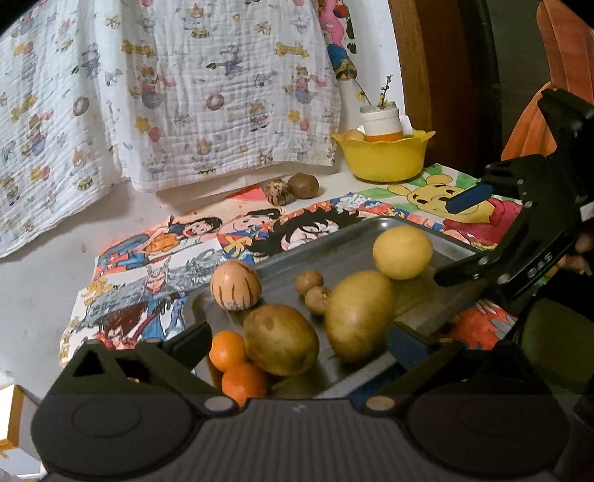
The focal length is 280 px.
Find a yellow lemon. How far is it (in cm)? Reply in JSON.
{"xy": [403, 247], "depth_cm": 24.7}
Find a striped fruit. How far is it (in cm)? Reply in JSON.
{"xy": [235, 284], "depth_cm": 25.8}
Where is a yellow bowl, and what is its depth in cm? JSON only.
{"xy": [384, 158], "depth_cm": 48.2}
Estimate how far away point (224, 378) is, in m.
0.177
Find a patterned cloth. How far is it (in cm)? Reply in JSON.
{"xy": [166, 92], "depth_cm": 38.5}
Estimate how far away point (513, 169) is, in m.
0.194
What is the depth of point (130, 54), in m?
0.303
